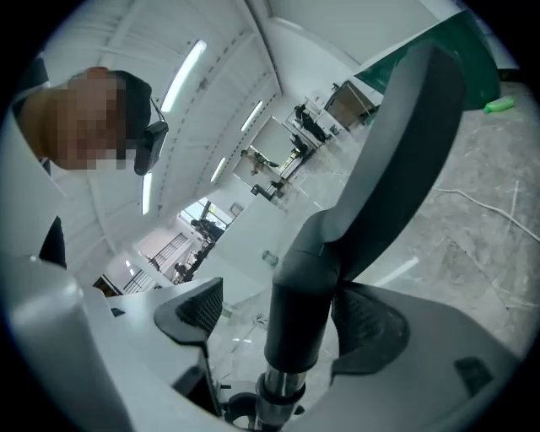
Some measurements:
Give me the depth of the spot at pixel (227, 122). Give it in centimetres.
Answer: About 348.3 centimetres
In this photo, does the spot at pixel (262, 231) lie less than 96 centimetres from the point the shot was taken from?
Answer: No
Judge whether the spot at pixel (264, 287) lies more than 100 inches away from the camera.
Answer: No
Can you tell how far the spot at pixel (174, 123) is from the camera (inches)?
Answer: About 74.8 inches
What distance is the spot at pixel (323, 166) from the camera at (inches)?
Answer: About 84.7 inches
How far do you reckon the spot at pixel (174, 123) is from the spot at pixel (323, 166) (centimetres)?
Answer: About 315.0 centimetres
